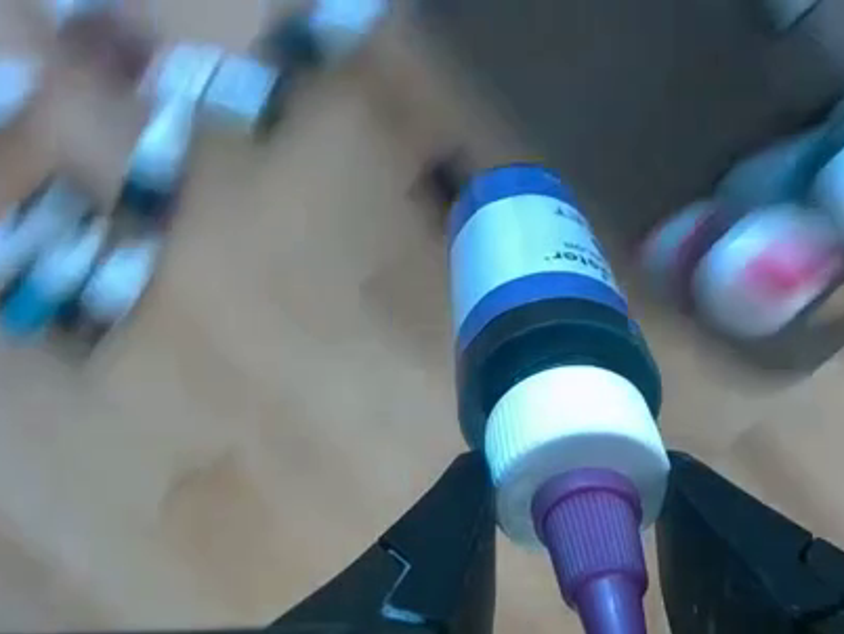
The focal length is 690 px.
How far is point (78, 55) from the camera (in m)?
0.259
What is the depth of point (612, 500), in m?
0.092
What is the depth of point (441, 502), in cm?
8.6
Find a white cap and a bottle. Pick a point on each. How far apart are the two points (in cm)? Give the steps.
White cap: at (572, 423), depth ≈ 9.4 cm
Bottle: at (557, 370), depth ≈ 10.2 cm
Difference across the image ≈ 0.7 cm
Depth difference = 10.2 - 9.4 = 0.8 cm
Straight-line distance = √(difference across the image² + depth difference²) = √(0.7² + 0.8²) = 1.1 cm
